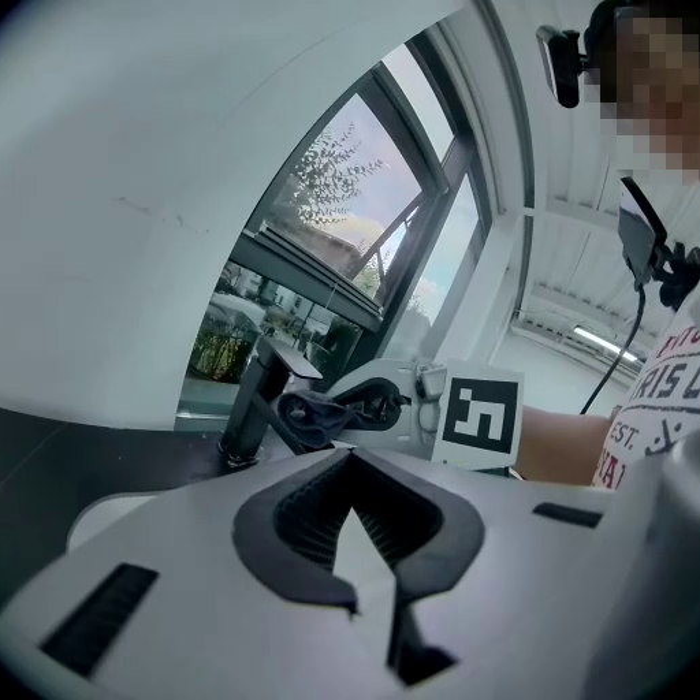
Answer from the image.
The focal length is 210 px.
The dark grey cloth seen at (313,419) is approximately five centimetres in width.
Along the camera's viewing axis, the dark grey cloth seen at (313,419) is eighteen centimetres out.
